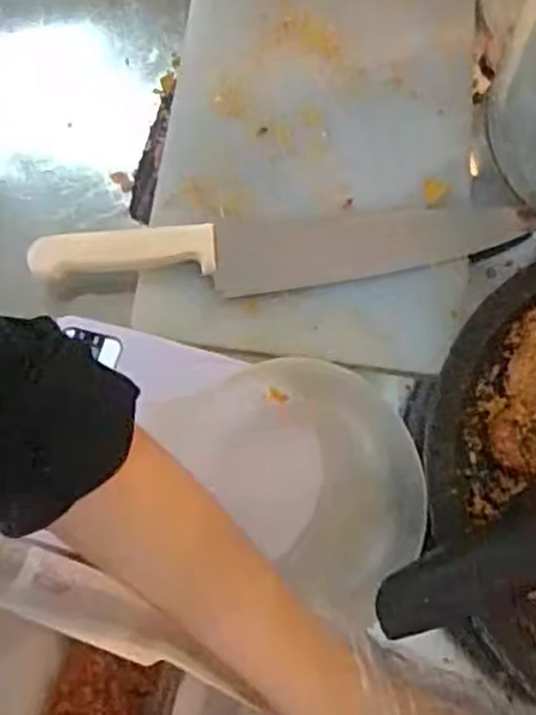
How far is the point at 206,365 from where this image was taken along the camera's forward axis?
0.503 meters

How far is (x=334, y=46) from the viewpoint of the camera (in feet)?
1.885

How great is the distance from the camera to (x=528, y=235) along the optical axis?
0.555 metres

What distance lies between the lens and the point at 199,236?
0.519 meters

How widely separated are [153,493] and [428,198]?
1.027ft

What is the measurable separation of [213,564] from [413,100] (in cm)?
38.1

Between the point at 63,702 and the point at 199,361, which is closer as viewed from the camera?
the point at 63,702

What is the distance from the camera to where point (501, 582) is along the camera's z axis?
0.418 metres

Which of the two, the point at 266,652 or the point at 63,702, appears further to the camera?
the point at 63,702

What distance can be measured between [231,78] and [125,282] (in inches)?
6.96

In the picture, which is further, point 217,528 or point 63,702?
point 63,702

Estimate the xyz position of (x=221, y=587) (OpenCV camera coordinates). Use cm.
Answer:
(-2.1, 10.1, 36.4)

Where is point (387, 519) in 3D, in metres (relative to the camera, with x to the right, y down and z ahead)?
(0.070, 0.093, 0.472)

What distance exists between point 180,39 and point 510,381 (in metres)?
0.362

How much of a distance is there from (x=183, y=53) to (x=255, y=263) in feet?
0.641

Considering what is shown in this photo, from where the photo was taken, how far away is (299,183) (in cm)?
55.4

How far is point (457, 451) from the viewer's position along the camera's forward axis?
1.562 feet

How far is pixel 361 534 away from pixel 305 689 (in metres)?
0.117

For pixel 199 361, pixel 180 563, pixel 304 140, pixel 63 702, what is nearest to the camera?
pixel 180 563

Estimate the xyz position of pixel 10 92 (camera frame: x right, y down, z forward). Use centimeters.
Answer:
(-20.8, -21.4, 59.6)

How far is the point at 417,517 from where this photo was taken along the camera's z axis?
1.538 ft

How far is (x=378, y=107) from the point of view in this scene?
0.567m

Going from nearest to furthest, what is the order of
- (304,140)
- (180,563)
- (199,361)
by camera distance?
(180,563)
(199,361)
(304,140)
